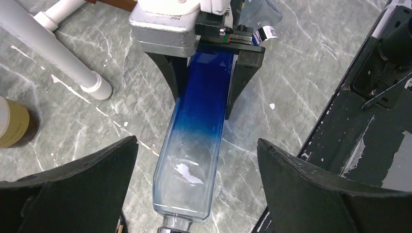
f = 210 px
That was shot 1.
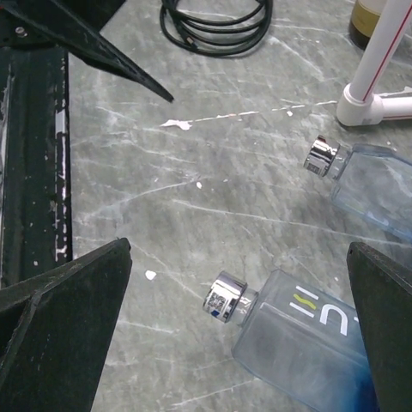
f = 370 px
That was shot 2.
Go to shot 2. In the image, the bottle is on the right.
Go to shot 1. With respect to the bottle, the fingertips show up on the right side of the frame.
